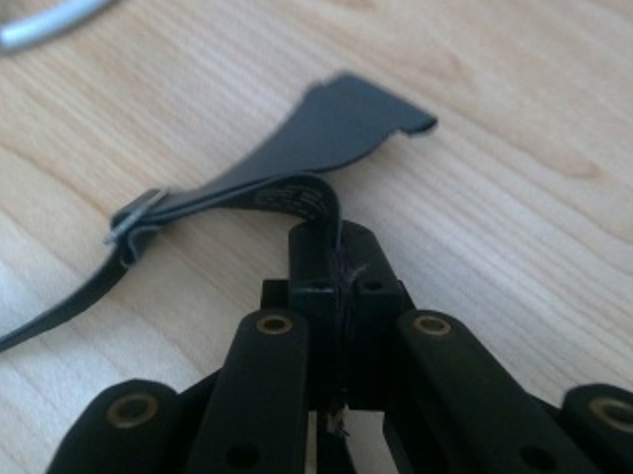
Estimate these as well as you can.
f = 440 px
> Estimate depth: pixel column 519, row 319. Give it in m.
Estimated at 0.122 meters.
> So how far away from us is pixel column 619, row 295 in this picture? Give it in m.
The depth is 0.129 meters.
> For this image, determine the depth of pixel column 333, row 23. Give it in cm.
It's about 12.8 centimeters away.
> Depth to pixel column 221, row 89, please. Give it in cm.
About 11.9 centimeters from the camera.
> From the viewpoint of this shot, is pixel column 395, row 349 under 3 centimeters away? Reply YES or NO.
NO.
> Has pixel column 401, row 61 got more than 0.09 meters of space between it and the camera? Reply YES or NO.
YES.
